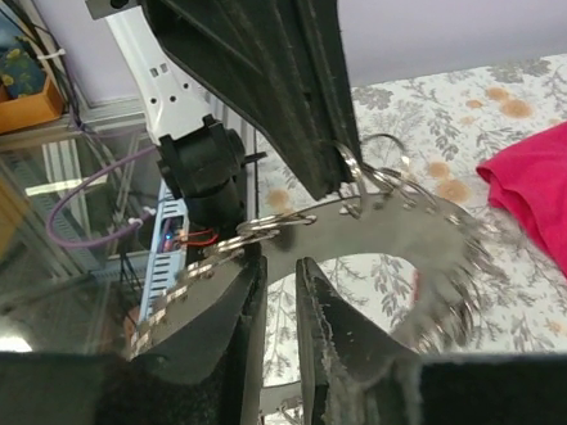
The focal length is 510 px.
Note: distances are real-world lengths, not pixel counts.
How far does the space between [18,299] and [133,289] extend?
14.3 cm

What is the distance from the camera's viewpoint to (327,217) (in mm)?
148

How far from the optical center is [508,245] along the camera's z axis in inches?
20.92

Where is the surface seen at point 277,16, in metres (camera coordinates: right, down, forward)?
(-0.002, -0.047, 0.120)

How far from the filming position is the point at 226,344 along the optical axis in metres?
0.082

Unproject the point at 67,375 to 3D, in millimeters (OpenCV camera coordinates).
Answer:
(-15, 11, 34)

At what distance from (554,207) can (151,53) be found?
431 millimetres

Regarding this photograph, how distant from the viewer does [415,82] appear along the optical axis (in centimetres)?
74.8

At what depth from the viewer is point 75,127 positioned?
81.8 cm

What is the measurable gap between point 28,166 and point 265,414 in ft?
1.809

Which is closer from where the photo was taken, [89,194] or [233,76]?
[233,76]

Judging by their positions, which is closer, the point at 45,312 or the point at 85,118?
the point at 45,312

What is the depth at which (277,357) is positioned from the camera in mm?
491

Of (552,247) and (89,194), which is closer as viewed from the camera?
(552,247)

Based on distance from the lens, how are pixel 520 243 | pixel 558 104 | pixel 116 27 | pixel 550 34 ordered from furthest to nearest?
pixel 550 34, pixel 558 104, pixel 520 243, pixel 116 27

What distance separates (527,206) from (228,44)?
0.476 m

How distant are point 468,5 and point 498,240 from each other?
16.10 inches

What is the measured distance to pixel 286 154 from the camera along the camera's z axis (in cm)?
14.7

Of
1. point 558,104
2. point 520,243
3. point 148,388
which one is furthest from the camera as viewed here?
point 558,104

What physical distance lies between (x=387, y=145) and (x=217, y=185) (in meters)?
0.246

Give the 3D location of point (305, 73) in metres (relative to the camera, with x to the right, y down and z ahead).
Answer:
(0.006, -0.035, 0.128)

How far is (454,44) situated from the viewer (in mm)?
799

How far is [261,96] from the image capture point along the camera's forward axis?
14.7cm
